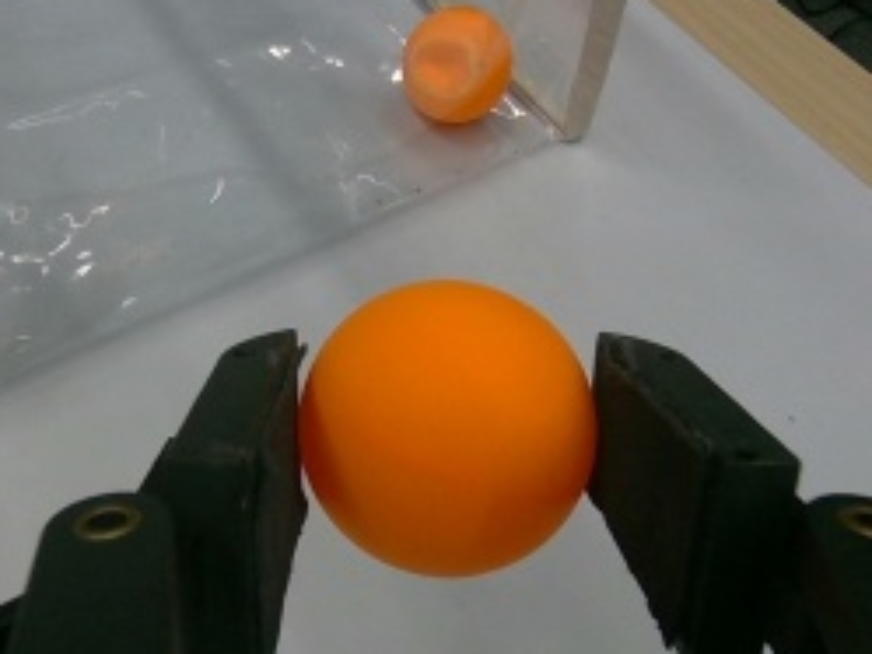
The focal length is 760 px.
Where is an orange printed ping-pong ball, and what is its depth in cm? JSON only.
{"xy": [460, 54], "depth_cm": 25.7}
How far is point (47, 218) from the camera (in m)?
0.24
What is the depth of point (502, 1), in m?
0.32
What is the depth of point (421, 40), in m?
0.26
